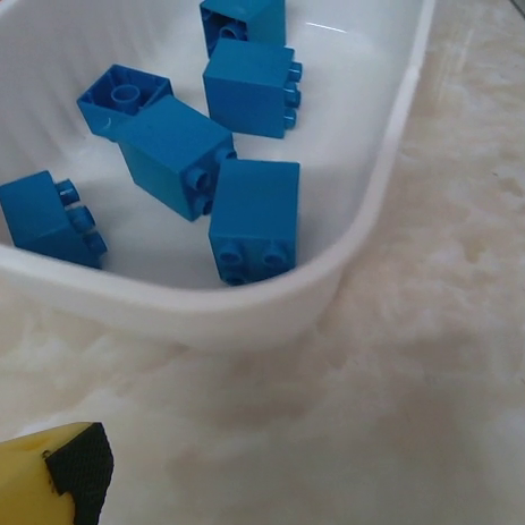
1. Please identify which of the blue brick at pixel 50,227 and the white tub at pixel 33,53 is closest to the gripper fingertips.
The blue brick
